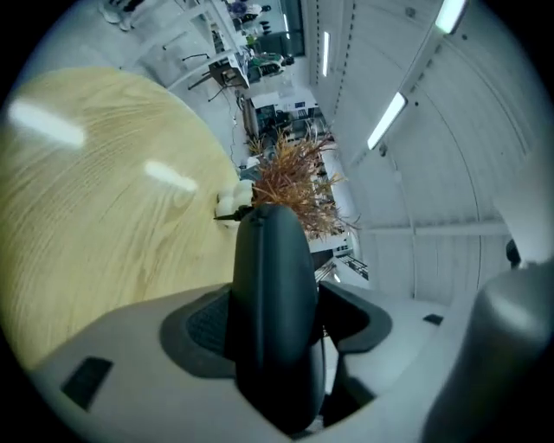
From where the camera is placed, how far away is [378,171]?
2.316 metres

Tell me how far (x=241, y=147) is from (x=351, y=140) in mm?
2867

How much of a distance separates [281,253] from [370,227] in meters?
3.780

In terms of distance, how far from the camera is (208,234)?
21.4 centimetres

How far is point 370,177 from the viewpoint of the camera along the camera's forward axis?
105.52 inches

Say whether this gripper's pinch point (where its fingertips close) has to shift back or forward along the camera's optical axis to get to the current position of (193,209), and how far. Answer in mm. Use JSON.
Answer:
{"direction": "forward", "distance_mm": 78}

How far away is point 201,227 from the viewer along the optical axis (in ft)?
0.655

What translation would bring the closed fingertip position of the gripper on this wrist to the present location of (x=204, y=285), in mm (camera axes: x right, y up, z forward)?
(-121, -50, 66)

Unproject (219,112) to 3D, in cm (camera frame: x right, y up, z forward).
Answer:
(-102.9, 191.3, 182.1)

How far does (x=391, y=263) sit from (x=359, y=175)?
2.376 metres

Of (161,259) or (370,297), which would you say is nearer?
(370,297)

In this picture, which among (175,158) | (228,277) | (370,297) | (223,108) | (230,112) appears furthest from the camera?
(230,112)

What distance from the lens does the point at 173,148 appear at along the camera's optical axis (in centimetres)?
15.4

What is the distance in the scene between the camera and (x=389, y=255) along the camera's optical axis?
2.378 m

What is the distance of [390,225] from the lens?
89.17 inches

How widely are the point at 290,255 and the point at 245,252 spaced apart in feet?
0.104

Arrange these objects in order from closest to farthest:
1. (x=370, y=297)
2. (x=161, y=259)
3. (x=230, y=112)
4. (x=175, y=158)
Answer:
(x=370, y=297), (x=161, y=259), (x=175, y=158), (x=230, y=112)

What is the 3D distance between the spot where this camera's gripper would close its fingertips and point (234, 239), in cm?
22.1

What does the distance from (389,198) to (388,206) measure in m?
0.185

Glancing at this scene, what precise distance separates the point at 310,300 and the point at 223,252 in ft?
0.707

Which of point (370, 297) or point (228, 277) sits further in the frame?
point (228, 277)

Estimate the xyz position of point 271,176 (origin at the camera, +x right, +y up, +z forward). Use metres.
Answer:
(-0.009, 0.070, 0.204)

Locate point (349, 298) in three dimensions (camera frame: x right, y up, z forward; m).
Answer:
(0.046, -0.049, 0.069)

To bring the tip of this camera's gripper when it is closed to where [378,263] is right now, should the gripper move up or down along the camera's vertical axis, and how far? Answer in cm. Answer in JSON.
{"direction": "down", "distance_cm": 108.5}

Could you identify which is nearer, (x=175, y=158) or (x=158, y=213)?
(x=158, y=213)

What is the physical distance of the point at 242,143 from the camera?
111.62 inches

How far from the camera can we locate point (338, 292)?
75 mm
